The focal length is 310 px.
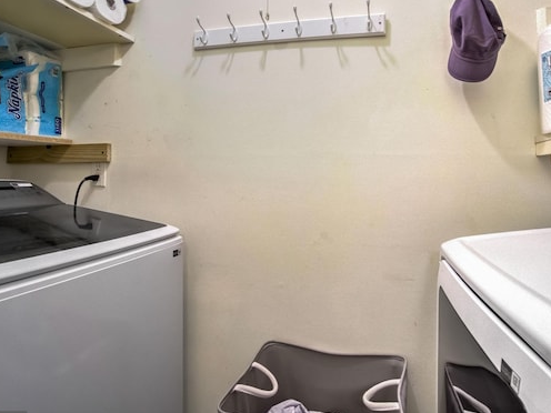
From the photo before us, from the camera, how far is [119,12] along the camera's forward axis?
1210 mm

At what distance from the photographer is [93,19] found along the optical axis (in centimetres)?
115

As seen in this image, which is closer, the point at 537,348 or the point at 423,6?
the point at 537,348

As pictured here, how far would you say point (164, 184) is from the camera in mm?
1275

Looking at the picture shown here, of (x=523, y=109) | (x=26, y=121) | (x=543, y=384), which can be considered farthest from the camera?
(x=26, y=121)

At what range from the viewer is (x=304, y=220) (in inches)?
44.2

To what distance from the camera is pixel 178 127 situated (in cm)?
125

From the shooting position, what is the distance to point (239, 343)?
120 centimetres

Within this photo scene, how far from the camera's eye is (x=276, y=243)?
45.4 inches

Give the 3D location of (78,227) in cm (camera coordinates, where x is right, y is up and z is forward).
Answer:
(-58, -6, 99)

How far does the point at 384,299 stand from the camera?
1.05 m

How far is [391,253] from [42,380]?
0.94 metres

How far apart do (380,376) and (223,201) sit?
0.82 metres

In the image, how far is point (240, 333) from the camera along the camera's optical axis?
1199mm

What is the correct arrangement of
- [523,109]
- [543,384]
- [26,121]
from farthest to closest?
[26,121] > [523,109] > [543,384]

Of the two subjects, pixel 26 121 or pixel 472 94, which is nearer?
pixel 472 94

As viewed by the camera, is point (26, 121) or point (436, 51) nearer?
point (436, 51)

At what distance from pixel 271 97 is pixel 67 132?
90 cm

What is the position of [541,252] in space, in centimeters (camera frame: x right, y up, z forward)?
(55, -9, 60)

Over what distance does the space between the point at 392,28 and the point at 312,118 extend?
0.40 m

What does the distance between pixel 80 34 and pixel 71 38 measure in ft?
0.20

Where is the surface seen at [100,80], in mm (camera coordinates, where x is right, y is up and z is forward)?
(-709, 519, 1354)

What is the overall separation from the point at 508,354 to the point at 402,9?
1073 millimetres
